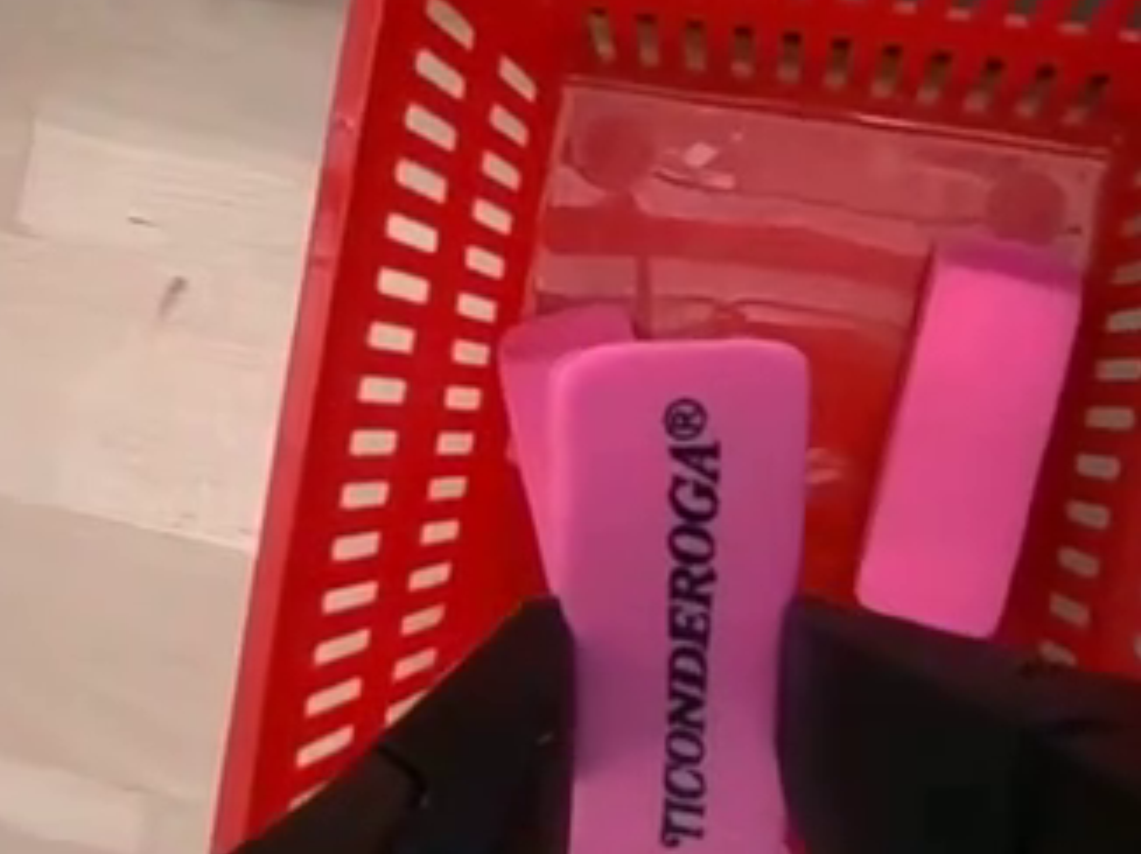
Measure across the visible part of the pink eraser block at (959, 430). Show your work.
Physical size ≈ 2.1 cm
Edges: (896, 414), (1042, 452)
Size in the image = sqrt((1042 - 896)^2 + (452 - 414)^2) = 151 px
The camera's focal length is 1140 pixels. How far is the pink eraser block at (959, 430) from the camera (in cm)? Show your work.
Depth = focal length * physical size / size in the image = 1140 * 2.1 / 151 = 15.9 cm
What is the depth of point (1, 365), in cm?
20.4
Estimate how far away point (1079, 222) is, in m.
0.170
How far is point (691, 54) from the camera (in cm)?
17.0
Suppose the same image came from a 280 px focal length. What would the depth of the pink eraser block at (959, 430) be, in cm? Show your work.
Depth = focal length * physical size / size in the image = 280 * 2.1 / 151 = 3.9 cm
